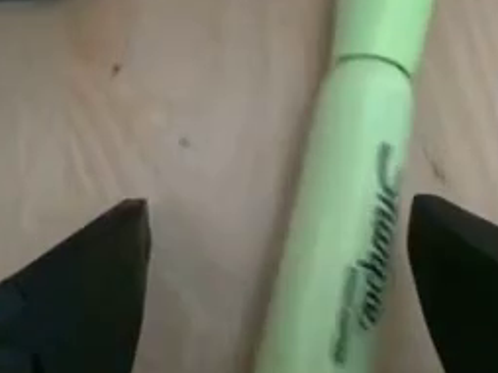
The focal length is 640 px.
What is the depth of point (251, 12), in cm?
12.9
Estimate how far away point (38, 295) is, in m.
0.069
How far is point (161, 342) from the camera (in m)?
0.107
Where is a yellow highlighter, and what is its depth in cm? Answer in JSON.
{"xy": [346, 228], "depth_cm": 10.5}
